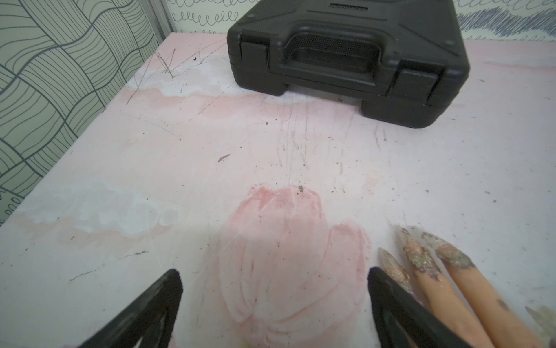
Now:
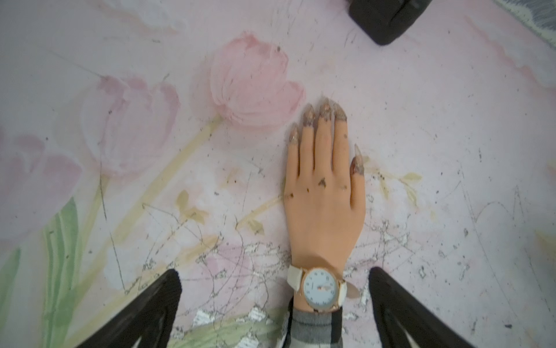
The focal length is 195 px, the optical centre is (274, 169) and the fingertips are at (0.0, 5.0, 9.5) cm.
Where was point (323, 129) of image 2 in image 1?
[445, 300]
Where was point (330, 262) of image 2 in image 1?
out of view
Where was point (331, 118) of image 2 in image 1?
[440, 268]
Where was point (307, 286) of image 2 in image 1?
out of view
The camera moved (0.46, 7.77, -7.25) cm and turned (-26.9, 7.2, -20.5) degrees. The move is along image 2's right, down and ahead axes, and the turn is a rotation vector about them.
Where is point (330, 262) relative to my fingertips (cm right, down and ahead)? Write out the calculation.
In image 1: out of view, so can't triangulate
Depth ≈ 19.1 cm
Right of the camera ≈ 5.5 cm
Down from the camera ≈ 8.5 cm
From the fingertips = (right, down, depth) - fingertips = (5.5, 8.5, 19.1) - (0.0, 5.0, 9.5) = (5.5, 3.5, 9.6) cm
Is that point where the fingertips would close? no
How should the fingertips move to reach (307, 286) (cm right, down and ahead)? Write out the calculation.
In image 1: out of view, so can't triangulate
Depth ≈ 17.2 cm
Right of the camera ≈ 3.0 cm
Down from the camera ≈ 9.6 cm
From the fingertips = (right, down, depth) - fingertips = (3.0, 9.6, 17.2) - (0.0, 5.0, 9.5) = (3.0, 4.6, 7.7) cm
Is that point where the fingertips would close? no
